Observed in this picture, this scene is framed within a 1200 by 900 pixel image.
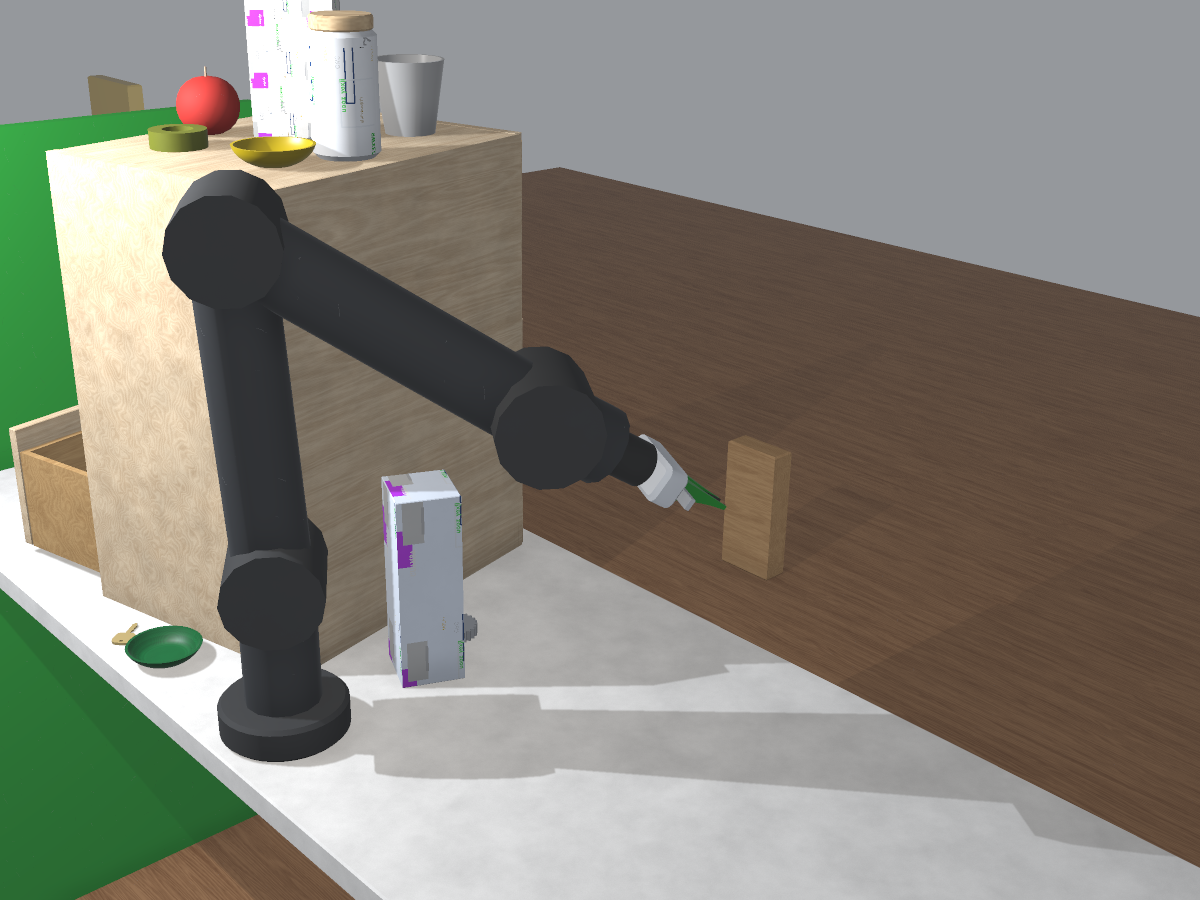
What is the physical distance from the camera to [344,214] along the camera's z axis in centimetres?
139.3

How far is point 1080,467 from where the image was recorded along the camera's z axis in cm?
399.5

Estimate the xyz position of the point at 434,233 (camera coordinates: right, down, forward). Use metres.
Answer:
(-0.175, -0.229, 1.514)

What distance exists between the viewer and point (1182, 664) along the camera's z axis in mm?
3009

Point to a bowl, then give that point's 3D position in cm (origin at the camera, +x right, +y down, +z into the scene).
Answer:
[273,159], at (-31.5, -28.0, 137.8)

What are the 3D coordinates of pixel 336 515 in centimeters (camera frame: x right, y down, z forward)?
(-27.4, 6.8, 148.4)

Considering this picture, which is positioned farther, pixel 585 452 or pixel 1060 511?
pixel 1060 511

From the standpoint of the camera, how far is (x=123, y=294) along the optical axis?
1.458 meters

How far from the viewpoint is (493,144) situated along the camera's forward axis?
156.4cm

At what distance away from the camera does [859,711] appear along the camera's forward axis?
1.454m

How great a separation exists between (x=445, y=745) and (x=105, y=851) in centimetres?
116.1

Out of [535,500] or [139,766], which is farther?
[535,500]

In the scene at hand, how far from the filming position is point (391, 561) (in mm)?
1457

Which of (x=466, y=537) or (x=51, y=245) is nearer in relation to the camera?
(x=466, y=537)

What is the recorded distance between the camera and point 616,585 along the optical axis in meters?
1.698

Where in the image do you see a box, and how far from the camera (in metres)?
(424, 577), 1.439 metres

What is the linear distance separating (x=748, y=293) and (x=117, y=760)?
12.258 ft

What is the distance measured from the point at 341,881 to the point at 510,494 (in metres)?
0.617

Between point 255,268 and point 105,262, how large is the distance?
356 mm
